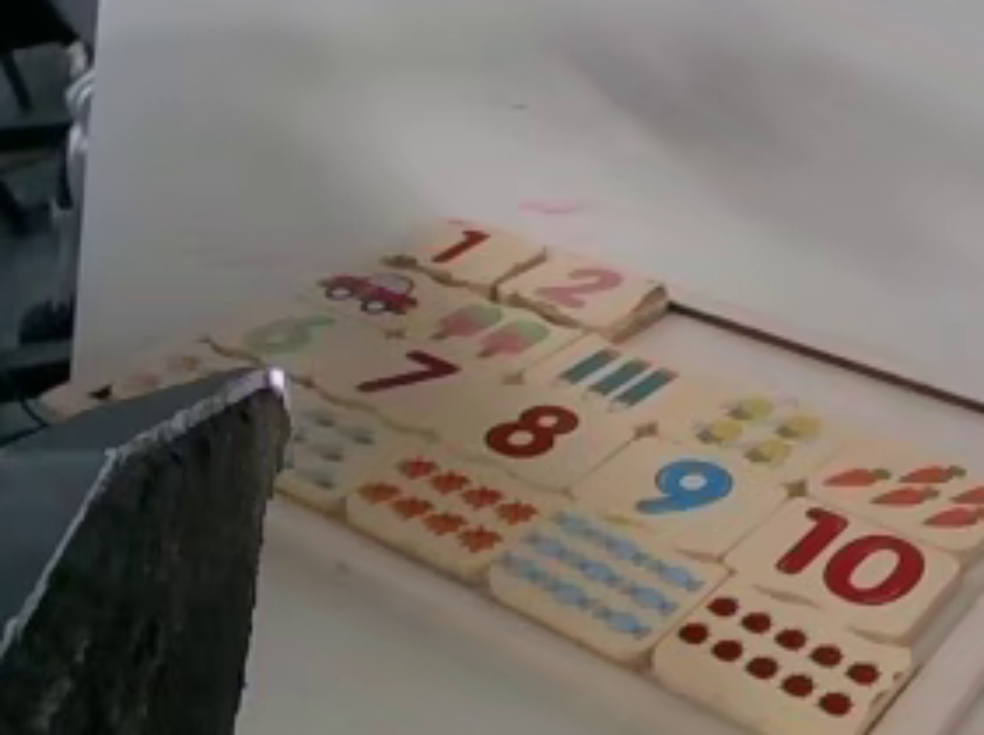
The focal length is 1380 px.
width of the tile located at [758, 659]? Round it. ~4 cm
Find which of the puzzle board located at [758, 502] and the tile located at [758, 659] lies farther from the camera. The puzzle board
